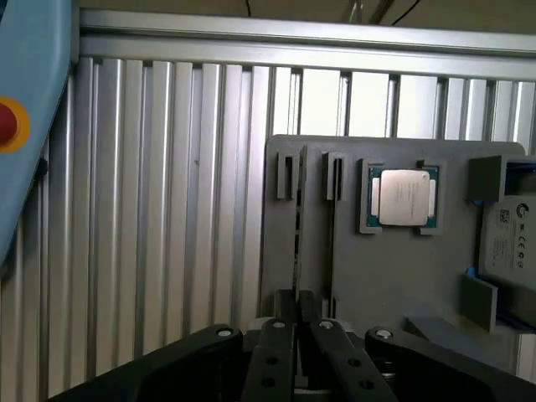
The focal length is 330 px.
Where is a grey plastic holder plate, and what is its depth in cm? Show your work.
Location: (394, 272)
Opposite edges: (264, 232), (475, 240)
Apparent size = sqrt((475 - 264)**2 + (240 - 232)**2) = 211 px
Real size ~ 17.1 cm
Depth = focal length * real size / apparent size = 330 * 17.1 / 211 = 26.7 cm
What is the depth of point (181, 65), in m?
0.264
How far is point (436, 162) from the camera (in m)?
0.251
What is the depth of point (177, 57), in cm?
26.3
